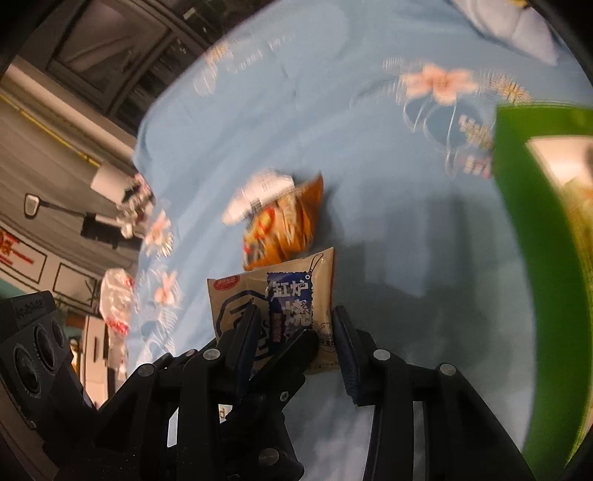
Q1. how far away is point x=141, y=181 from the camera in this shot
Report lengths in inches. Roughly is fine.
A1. 24 inches

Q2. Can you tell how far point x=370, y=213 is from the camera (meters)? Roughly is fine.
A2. 0.19 meters

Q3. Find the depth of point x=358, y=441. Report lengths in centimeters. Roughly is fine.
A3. 11 centimeters

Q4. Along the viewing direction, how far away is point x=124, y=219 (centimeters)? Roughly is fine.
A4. 58 centimeters

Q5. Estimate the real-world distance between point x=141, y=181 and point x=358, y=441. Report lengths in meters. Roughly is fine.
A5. 0.84 meters

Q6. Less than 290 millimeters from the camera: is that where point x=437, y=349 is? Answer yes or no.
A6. Yes

